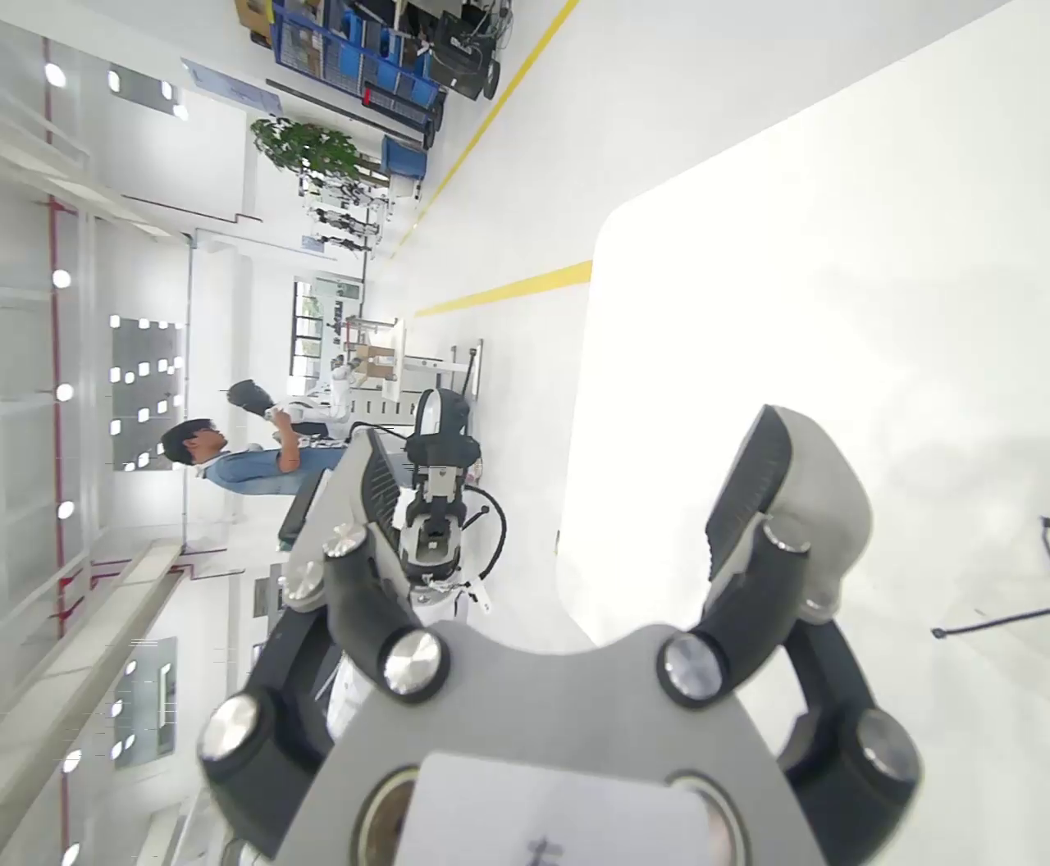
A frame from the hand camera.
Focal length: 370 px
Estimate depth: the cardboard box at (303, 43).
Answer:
Roughly 3.736 metres from the viewpoint.
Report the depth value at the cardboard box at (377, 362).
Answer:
About 2.665 metres from the camera.
